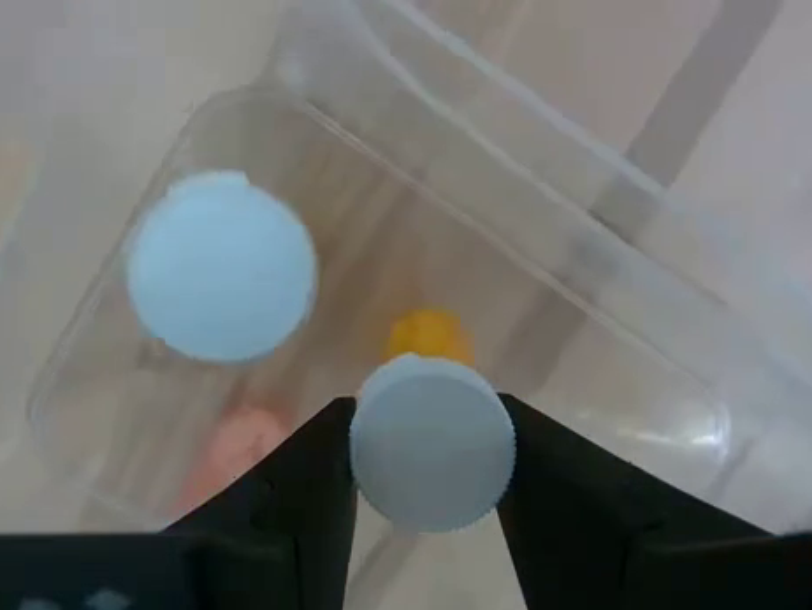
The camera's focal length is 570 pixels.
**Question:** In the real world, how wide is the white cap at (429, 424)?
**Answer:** 2.5 centimetres

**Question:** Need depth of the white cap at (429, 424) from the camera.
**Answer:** 8.5 centimetres

